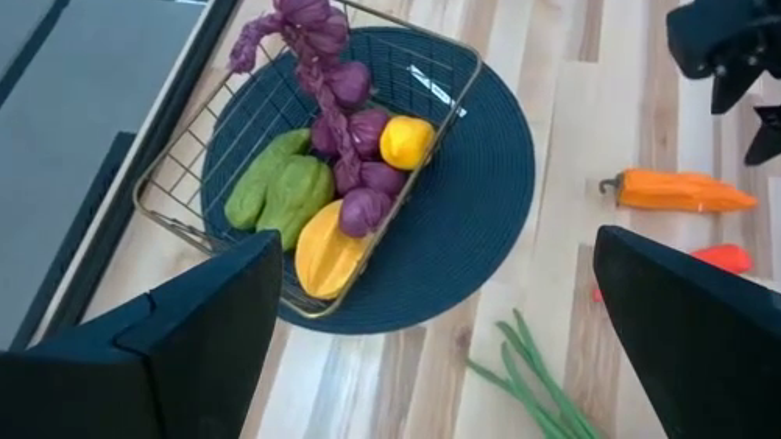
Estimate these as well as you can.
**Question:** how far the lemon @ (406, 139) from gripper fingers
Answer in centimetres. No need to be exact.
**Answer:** 39

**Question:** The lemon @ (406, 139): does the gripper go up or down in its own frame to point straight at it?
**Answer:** down

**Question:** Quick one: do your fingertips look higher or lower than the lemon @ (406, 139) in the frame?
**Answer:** lower

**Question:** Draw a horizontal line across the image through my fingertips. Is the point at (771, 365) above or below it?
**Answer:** below

